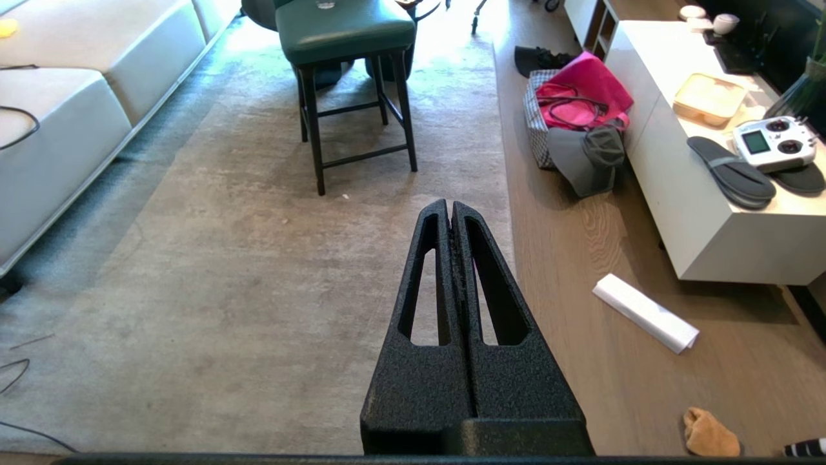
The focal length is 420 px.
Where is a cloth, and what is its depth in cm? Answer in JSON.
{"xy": [712, 432], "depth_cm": 103.5}
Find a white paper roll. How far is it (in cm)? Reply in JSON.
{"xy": [645, 312], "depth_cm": 127.9}
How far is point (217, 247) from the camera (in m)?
1.498
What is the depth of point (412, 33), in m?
1.324
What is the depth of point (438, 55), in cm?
241.9
